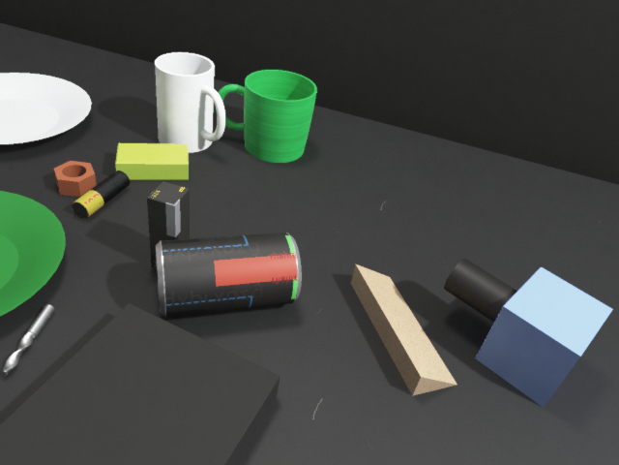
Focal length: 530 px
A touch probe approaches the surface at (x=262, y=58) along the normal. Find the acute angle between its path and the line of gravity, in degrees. 90
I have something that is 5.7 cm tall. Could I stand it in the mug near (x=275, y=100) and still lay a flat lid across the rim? Yes.
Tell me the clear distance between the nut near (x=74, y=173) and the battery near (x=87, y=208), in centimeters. 1.0
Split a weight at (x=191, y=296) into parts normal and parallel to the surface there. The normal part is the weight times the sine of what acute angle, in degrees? 13
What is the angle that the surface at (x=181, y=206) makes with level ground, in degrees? 89
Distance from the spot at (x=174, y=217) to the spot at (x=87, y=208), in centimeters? 13.5
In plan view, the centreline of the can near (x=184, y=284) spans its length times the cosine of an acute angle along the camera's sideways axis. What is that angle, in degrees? 15
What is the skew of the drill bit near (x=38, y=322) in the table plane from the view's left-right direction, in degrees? 83
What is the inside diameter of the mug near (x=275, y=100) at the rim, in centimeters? 8.6
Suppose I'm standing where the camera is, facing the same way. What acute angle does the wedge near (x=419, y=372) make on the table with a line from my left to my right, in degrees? 71
